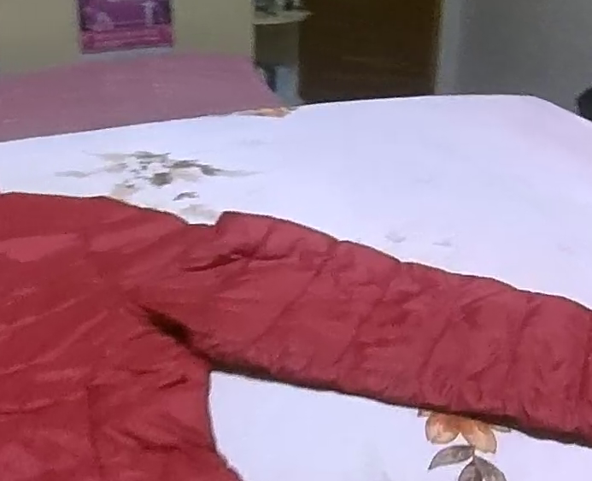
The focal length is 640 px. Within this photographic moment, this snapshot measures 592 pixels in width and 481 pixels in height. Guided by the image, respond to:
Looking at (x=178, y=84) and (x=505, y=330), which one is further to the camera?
(x=178, y=84)

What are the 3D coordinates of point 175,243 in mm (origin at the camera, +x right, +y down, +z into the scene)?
(-90, 2, 474)

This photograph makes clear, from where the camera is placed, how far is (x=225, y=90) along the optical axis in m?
1.755

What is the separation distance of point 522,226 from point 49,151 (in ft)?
1.685

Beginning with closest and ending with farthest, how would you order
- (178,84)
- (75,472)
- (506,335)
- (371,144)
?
1. (75,472)
2. (506,335)
3. (371,144)
4. (178,84)

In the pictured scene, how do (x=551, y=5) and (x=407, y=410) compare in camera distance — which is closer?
(x=407, y=410)

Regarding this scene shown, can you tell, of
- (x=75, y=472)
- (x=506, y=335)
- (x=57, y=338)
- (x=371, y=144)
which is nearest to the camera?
(x=75, y=472)

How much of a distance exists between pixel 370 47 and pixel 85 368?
10.244 ft

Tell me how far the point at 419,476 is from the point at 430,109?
640 millimetres

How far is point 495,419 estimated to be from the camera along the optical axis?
0.349 meters

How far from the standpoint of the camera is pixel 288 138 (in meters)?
0.734

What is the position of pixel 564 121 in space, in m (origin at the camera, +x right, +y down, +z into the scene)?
(0.404, -0.185, 0.884)

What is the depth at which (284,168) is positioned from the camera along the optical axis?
652 mm

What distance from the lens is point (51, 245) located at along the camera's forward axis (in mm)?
465

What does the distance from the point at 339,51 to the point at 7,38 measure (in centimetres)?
162.9

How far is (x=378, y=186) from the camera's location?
626mm

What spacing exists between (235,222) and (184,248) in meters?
0.049

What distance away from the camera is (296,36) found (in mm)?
3055

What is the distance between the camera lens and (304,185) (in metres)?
0.620

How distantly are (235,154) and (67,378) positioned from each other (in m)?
0.401

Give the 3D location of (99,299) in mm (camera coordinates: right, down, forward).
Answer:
(-123, 36, 387)

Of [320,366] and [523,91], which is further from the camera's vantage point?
[523,91]

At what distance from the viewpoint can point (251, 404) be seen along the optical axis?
13.68 inches
